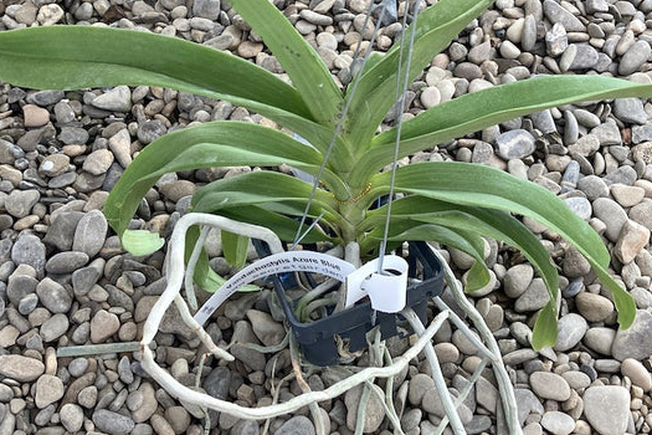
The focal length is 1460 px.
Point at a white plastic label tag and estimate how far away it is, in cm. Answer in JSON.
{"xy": [327, 266], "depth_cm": 79.9}
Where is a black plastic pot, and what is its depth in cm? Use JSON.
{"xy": [358, 316], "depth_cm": 82.6}
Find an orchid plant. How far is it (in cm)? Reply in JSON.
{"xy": [349, 122], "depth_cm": 81.5}
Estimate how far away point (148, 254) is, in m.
0.94
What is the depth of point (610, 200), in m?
0.98
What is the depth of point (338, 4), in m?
1.08
